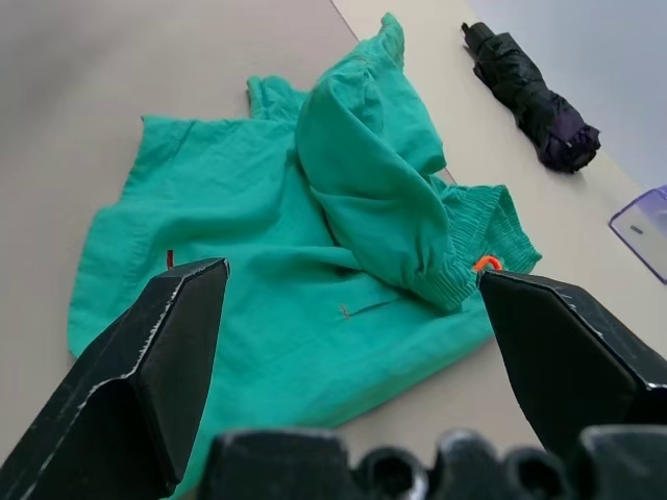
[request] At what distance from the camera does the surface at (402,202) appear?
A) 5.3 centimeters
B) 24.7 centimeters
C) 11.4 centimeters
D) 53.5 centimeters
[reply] B
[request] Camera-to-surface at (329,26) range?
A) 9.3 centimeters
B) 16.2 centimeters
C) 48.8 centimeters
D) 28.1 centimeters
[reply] C
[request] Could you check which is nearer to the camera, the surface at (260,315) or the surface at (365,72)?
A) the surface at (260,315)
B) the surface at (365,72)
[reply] A
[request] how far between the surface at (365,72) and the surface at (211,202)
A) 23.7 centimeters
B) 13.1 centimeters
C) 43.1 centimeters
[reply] B
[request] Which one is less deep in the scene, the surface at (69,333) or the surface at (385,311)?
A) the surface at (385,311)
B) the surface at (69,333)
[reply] B
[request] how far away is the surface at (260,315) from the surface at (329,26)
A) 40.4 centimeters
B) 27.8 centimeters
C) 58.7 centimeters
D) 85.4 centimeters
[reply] A
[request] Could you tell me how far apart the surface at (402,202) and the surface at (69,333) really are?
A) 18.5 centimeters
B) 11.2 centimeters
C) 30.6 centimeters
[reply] A
